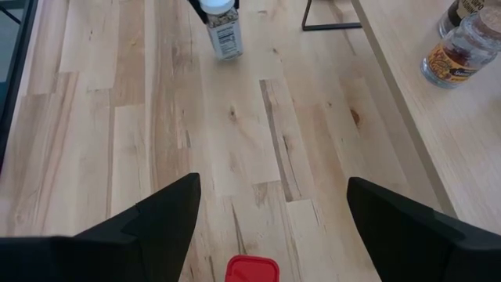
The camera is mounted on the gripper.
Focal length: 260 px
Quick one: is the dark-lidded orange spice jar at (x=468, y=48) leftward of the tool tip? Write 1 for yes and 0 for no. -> 0
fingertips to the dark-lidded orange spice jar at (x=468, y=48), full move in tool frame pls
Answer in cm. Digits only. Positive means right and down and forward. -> [16.4, -5.6, 12.1]
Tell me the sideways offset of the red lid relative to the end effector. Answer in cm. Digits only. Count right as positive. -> -1.3
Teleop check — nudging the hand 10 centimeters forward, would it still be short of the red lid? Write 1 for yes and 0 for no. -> 0
